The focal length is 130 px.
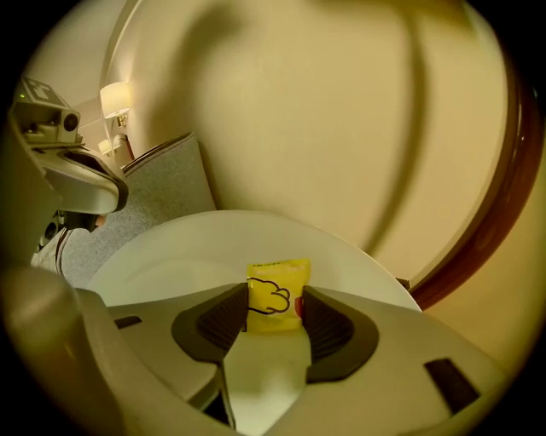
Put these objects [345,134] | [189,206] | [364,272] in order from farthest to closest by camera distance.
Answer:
1. [189,206]
2. [345,134]
3. [364,272]

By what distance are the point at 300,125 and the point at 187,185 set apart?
0.396m

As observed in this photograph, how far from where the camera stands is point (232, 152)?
45.6 centimetres

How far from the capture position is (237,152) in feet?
1.472

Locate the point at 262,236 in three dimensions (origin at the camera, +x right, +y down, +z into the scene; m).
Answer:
(-0.015, 0.018, 0.163)

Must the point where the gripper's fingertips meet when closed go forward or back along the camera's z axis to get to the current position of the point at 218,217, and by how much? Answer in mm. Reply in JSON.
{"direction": "forward", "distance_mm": 67}

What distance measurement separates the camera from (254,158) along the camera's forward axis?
44.0 centimetres

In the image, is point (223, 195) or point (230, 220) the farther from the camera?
point (223, 195)

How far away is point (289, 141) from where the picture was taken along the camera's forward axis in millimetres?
360

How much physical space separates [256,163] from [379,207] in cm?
46.5

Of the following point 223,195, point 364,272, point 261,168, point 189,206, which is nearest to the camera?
point 364,272

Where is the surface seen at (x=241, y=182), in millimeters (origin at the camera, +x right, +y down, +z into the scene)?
(-144, -172, 535)

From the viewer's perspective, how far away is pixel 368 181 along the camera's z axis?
0.336 metres

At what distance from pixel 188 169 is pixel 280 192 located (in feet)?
1.109

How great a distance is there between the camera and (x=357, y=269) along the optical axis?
11.9cm

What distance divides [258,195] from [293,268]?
47.7 centimetres

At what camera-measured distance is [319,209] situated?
47.2cm

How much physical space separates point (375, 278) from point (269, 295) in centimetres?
11.2

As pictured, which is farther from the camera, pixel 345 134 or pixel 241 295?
pixel 345 134

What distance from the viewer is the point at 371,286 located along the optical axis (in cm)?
10.3

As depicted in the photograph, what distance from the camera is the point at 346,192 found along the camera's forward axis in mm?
389

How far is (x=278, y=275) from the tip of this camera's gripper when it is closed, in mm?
15

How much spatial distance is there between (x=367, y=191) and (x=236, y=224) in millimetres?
408

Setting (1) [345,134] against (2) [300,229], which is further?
(1) [345,134]

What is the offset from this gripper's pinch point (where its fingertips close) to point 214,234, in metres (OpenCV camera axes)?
(-0.070, -0.037, 0.049)

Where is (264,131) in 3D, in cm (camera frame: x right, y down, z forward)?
(-3.0, -29.4, 36.4)

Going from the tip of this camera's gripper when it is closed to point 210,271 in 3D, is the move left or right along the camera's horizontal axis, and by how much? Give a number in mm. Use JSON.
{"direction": "left", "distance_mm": 62}
